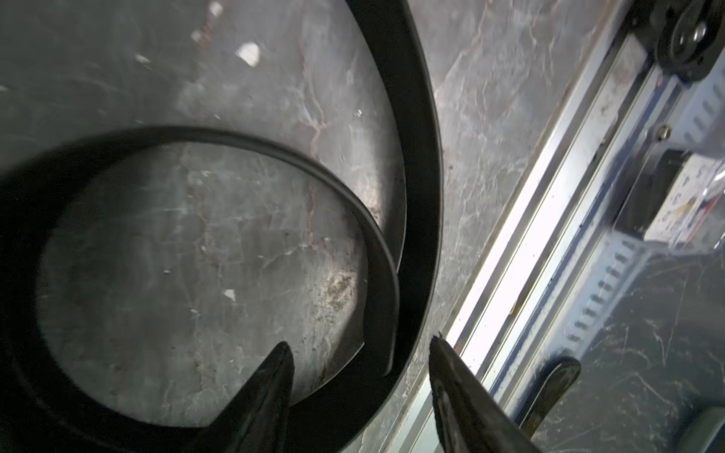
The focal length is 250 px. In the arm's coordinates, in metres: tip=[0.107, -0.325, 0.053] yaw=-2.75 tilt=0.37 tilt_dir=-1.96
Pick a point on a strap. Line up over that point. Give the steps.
Strap: at (419, 195)
Going straight down, the gripper lands at: (341, 303)
Error right in the image ≈ 0.039 m
Error up in the image ≈ 0.054 m
Image right, in the arm's axes = (cos(yaw), sin(yaw)) = (cos(-2.75), sin(-2.75)) = (-0.924, -0.382)
Image up, in the arm's axes = (-sin(yaw), cos(yaw)) = (0.382, -0.924)
Move = error right * image right + error up * image up = 0.039 * (-0.924, -0.382) + 0.054 * (0.382, -0.924) = (-0.015, -0.065) m
New position = tip + move = (0.107, -0.325) + (-0.015, -0.065) = (0.092, -0.390) m
Distance to move = sqrt((-0.015)^2 + (-0.065)^2) = 0.067 m
Lined up already (within 0.02 m)? 0.067 >= 0.02, so no
